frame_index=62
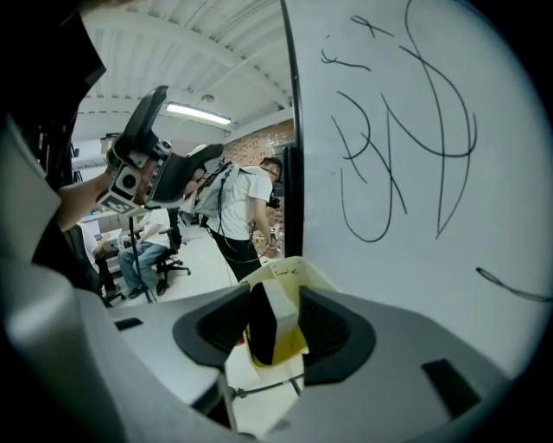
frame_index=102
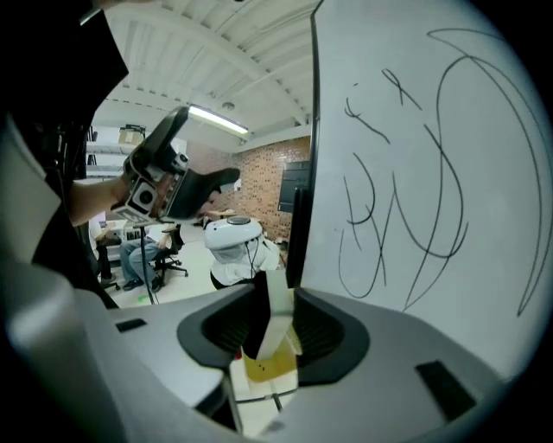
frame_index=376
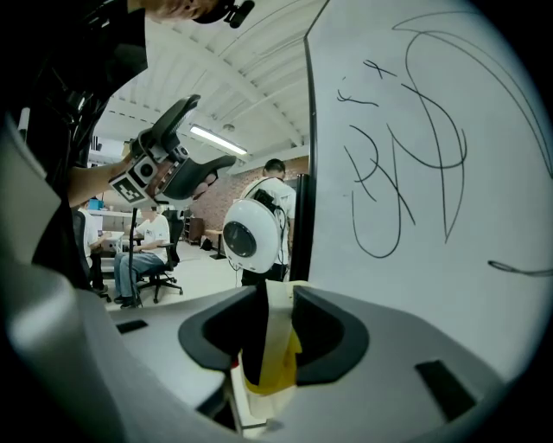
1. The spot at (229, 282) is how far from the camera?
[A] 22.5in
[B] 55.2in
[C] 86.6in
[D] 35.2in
[C]
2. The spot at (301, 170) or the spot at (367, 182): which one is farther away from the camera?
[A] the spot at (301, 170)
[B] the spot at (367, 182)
[A]
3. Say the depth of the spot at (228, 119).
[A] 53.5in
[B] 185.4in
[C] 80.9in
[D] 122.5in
[C]
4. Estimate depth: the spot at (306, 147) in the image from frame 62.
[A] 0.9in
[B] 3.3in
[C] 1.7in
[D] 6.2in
[D]
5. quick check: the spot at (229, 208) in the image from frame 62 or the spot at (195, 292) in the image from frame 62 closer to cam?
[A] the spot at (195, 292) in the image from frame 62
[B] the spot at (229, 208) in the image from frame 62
[B]
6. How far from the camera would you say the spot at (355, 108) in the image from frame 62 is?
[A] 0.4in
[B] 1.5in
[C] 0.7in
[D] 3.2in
[D]
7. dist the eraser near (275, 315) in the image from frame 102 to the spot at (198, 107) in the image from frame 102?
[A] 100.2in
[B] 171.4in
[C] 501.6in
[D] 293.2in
[A]
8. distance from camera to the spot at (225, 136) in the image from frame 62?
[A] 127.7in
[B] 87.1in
[A]
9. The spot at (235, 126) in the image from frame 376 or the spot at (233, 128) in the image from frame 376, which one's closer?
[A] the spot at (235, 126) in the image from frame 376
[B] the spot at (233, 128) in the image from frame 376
[B]
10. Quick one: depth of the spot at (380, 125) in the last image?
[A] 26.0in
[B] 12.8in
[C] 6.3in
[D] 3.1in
[D]
